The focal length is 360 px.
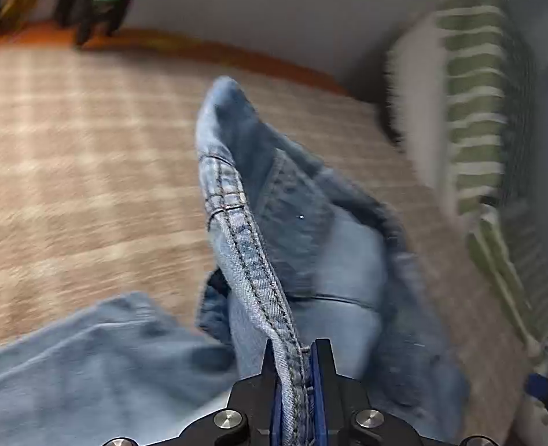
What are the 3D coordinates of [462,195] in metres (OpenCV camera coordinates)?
(0.307, -0.051, 0.522)

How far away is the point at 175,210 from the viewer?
0.982ft

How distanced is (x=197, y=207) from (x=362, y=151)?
29.7cm

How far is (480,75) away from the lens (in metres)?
0.485

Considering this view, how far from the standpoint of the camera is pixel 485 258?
48.9 cm

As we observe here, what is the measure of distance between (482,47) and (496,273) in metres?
0.384

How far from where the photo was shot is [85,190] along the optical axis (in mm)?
267

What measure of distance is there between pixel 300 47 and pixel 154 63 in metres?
0.223

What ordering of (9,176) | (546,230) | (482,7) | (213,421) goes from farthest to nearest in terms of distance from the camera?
(546,230)
(482,7)
(9,176)
(213,421)

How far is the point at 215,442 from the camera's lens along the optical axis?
6.5 centimetres

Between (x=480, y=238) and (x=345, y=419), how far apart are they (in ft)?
1.725

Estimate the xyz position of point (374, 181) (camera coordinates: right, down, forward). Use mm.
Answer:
(139, -59, 480)

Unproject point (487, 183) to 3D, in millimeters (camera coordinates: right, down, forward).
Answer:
(342, -72, 498)

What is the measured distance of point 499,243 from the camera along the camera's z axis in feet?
1.571

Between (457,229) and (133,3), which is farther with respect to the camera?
(457,229)

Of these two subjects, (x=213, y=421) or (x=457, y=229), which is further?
(x=457, y=229)

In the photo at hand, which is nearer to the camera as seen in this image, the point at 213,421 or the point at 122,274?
the point at 213,421

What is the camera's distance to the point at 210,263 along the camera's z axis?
28.2cm

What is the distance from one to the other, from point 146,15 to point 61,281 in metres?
0.317

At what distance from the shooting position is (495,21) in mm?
447

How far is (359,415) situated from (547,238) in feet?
4.511

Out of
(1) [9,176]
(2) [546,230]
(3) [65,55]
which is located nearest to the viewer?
(1) [9,176]

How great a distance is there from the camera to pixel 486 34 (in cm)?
46.4
